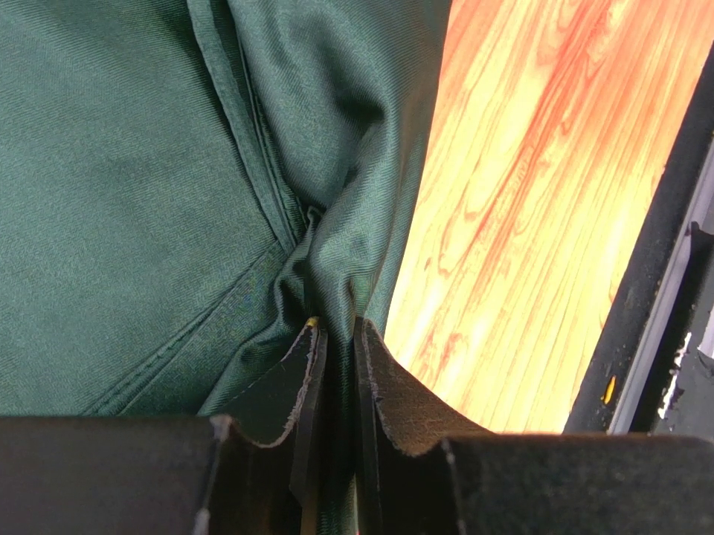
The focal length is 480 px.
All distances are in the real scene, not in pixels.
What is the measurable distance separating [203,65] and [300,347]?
97 mm

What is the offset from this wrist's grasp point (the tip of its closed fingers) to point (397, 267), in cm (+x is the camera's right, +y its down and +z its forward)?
(1.8, -2.0, 1.2)

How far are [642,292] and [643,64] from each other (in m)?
0.10

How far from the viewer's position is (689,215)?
0.23 metres

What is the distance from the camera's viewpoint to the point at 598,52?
214mm

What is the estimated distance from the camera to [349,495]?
0.403 ft

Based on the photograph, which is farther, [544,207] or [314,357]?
[544,207]

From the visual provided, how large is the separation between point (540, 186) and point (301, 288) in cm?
10.9

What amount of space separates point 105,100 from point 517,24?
6.31 inches

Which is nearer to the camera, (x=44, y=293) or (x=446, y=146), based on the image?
(x=44, y=293)

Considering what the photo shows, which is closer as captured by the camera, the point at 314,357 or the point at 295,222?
the point at 314,357

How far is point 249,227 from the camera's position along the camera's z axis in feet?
0.49

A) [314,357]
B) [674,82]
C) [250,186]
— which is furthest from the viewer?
[674,82]

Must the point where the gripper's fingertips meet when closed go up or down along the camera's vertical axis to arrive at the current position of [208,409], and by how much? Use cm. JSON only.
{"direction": "down", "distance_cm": 2.2}

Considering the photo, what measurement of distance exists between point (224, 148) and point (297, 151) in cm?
2.5

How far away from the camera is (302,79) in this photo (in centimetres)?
14.2

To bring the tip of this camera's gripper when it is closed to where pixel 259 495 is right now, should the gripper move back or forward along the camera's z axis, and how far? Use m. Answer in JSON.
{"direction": "back", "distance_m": 0.103}

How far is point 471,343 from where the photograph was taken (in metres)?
0.18

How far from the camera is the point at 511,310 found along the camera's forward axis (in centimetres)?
18.4

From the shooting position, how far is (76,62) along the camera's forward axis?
139 mm

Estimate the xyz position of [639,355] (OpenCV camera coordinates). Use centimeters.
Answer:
(12.2, 3.8, 21.0)

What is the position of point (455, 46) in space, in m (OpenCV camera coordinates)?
(0.038, -0.086, 0.188)

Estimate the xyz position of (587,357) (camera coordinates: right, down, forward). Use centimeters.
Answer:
(9.1, 3.6, 19.4)

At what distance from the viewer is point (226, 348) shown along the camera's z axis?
14.4 cm

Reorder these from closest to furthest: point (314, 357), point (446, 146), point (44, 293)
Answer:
point (314, 357), point (44, 293), point (446, 146)

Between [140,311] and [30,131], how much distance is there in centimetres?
6.0

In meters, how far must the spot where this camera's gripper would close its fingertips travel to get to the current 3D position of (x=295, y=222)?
0.04
